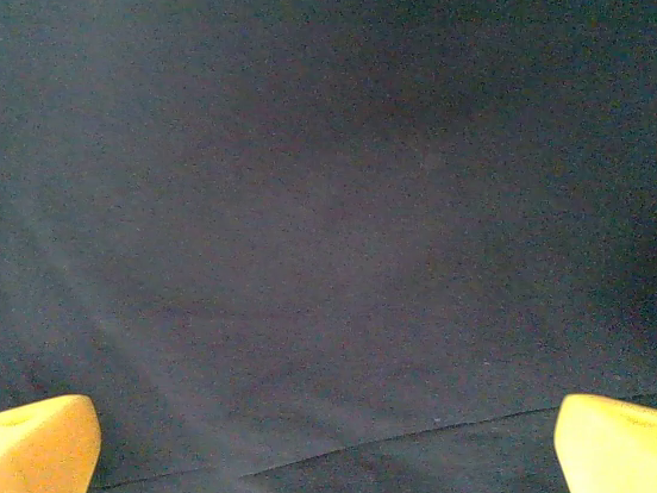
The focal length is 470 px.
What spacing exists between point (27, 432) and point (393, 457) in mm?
116

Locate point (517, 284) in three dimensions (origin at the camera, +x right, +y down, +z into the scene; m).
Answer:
(0.052, 0.010, 0.130)

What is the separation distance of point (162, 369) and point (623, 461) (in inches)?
7.16

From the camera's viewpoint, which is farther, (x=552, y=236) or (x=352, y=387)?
(x=352, y=387)

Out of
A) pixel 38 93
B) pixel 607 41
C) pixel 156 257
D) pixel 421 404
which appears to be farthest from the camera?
pixel 38 93

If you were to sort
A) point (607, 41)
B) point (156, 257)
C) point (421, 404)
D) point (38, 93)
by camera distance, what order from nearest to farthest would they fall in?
point (607, 41) < point (421, 404) < point (156, 257) < point (38, 93)

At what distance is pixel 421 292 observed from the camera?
0.474 feet

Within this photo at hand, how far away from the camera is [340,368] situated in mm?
162

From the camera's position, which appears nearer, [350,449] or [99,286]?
[350,449]

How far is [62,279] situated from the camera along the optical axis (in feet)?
0.785

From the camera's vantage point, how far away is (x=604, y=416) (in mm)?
80

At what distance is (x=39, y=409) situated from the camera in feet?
0.274

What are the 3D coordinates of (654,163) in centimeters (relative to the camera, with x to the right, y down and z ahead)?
(7.8, -2.0, 11.1)

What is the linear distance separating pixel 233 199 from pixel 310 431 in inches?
3.57

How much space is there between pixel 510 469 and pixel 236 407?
104 millimetres

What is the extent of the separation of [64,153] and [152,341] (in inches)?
4.01

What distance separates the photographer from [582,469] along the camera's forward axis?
8.6cm

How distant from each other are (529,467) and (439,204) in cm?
8.0

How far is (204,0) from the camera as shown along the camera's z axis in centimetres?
17.1

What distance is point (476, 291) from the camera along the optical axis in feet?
0.446

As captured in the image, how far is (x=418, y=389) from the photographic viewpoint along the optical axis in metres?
0.149

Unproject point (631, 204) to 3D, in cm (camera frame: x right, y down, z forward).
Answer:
(7.5, -1.0, 11.5)

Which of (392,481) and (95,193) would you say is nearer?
(392,481)
